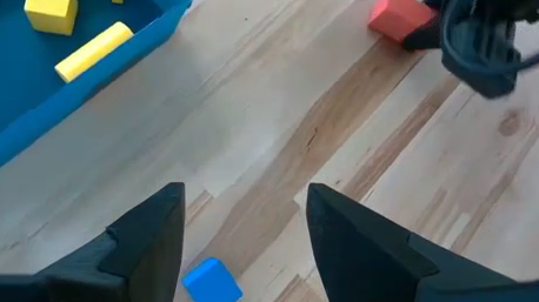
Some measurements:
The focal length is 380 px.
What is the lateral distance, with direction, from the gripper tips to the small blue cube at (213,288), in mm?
left 14 mm
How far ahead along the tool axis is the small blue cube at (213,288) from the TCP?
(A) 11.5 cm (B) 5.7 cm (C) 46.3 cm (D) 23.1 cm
(A)
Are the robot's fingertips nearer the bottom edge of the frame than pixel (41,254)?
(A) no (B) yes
(A)
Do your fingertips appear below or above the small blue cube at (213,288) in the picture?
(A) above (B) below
(A)
